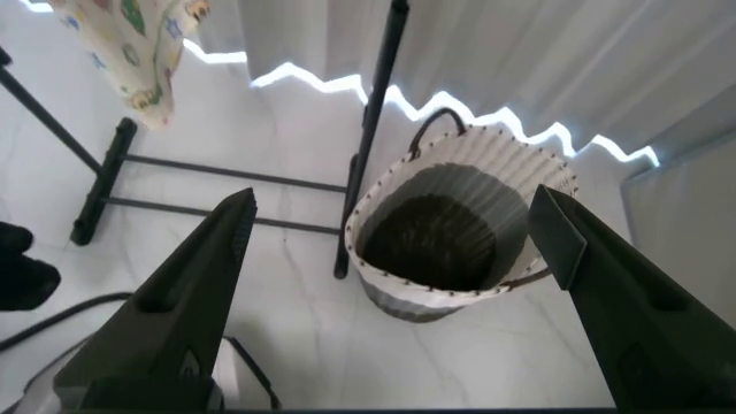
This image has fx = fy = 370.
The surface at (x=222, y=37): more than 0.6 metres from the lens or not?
Yep
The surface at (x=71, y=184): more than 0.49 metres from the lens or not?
Yep
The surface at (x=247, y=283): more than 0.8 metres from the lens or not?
Yep
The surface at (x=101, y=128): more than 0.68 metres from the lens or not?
Yep
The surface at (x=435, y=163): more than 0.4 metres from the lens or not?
Yep
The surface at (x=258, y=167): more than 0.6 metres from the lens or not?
Yep
